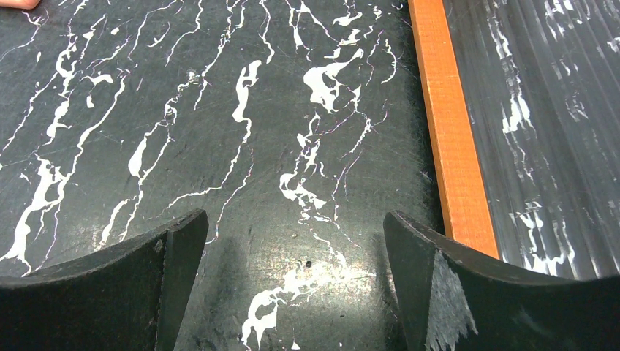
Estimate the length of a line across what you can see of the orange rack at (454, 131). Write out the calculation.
Actual size ≈ 2.2 cm
Opposite edges: (430, 134), (470, 125)
Size in pixels = √((470 - 430)² + (134 - 125)²) = 41 px
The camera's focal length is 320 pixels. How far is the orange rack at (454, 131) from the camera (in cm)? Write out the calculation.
Depth = focal length · actual size / size in pixels = 320 · 2.2 / 41 = 17.2 cm
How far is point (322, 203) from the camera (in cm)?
18.3
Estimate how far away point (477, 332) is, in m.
0.069
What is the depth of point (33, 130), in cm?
21.4
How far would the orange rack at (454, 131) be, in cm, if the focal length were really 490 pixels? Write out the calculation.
Depth = focal length · actual size / size in pixels = 490 · 2.2 / 41 = 26.3 cm
